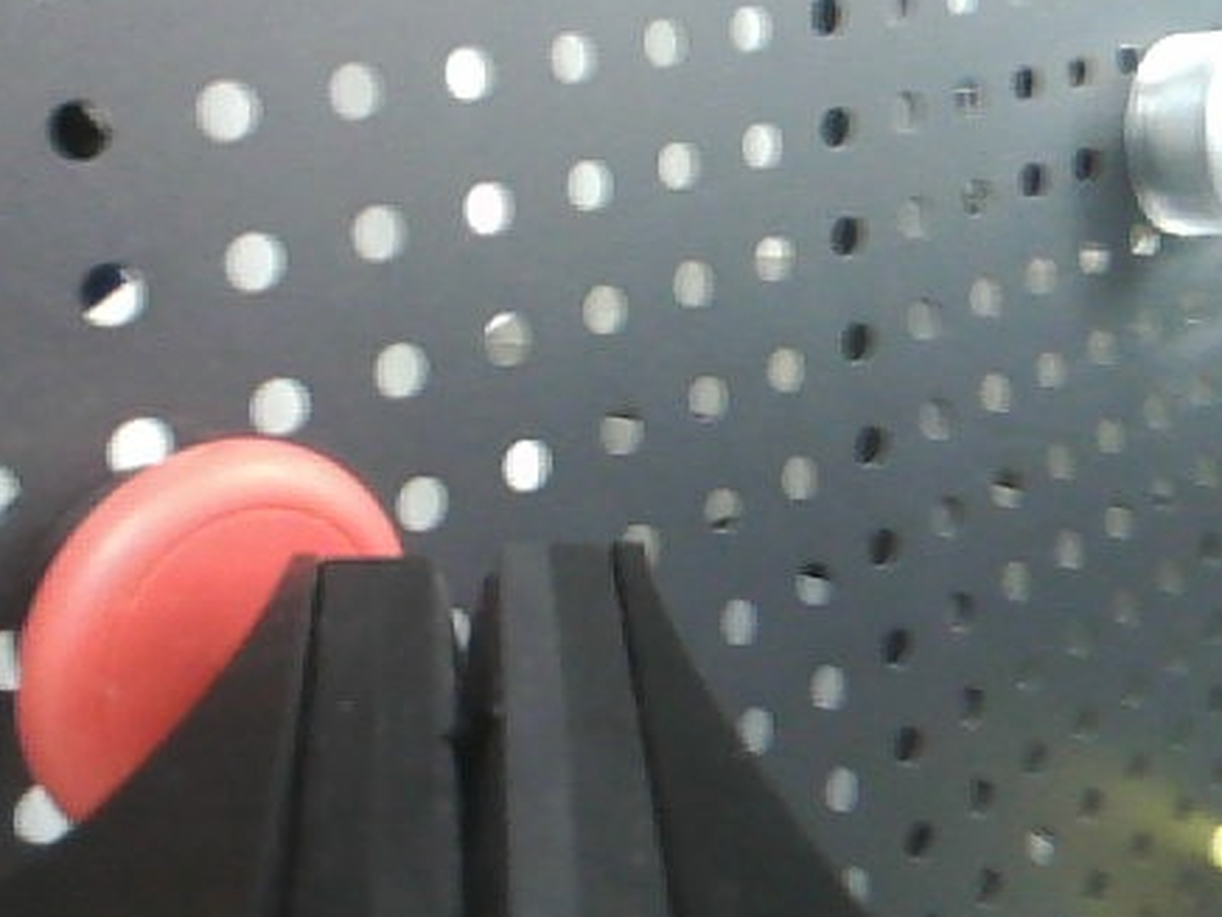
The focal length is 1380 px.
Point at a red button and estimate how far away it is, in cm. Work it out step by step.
Position in the image: (161, 584)
Endpoints: (21, 721), (328, 460)
Apparent size = √((328 - 21)² + (721 - 460)²) = 403 px
Physical size ≈ 3.6 cm
Depth = focal length × physical size / apparent size = 1380 × 3.6 / 403 = 12.3 cm
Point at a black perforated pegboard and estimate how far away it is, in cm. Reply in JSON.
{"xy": [589, 85], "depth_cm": 17.2}
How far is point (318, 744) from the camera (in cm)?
8.7
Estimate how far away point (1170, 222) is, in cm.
24.9
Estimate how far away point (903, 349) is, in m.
0.214
